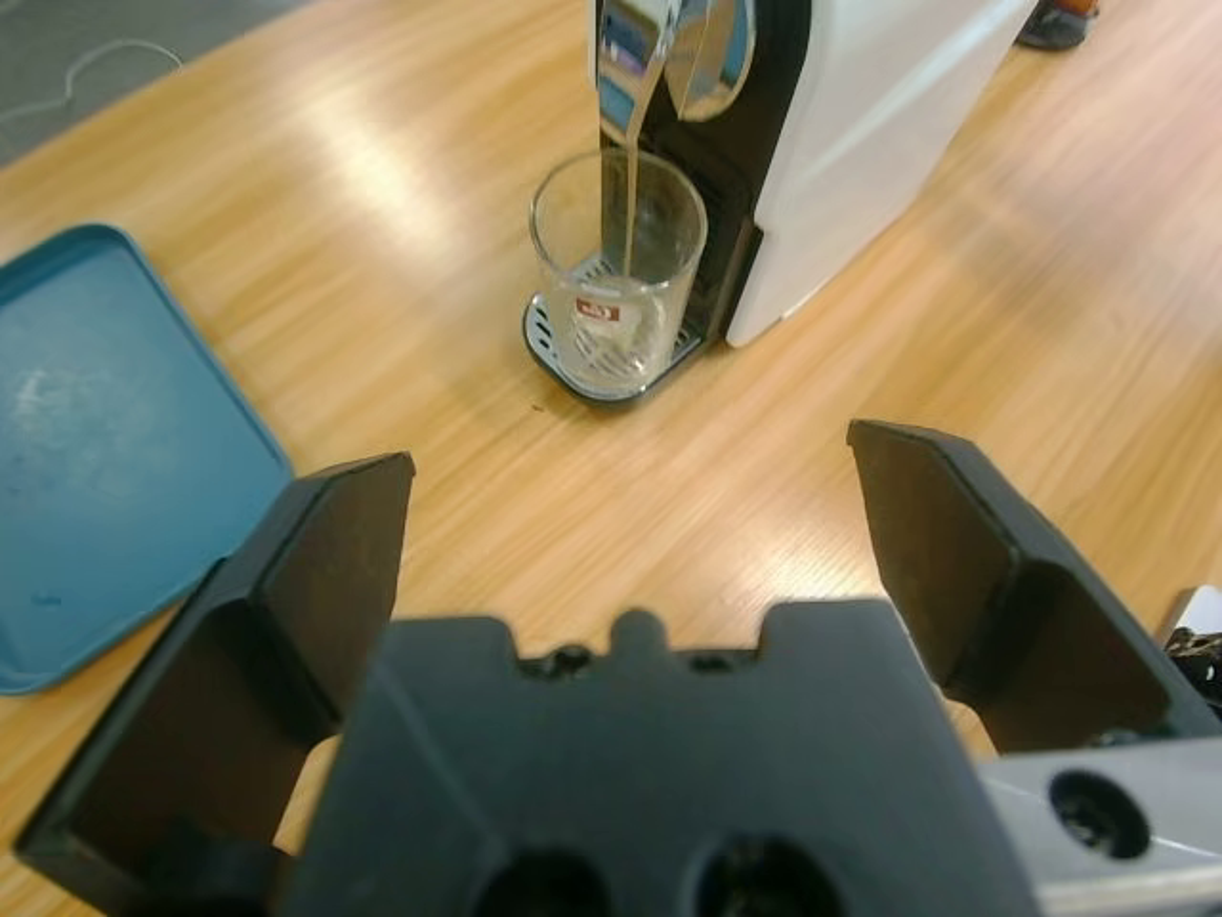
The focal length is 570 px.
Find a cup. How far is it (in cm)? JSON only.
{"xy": [600, 316], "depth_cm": 23.6}
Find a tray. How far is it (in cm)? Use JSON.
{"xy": [142, 467], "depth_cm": 29.2}
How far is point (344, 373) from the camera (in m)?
0.319
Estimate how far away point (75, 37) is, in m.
1.418
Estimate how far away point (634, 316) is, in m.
0.238
